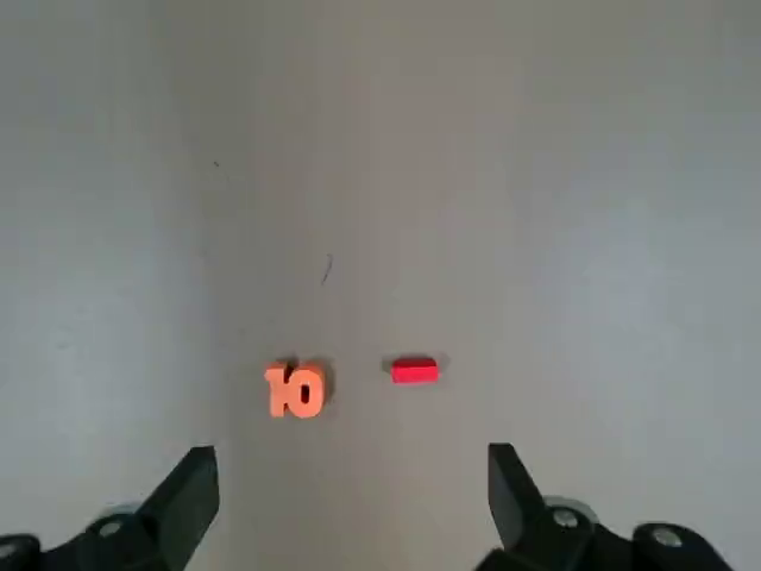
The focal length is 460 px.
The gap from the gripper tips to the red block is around 165 millimetres.
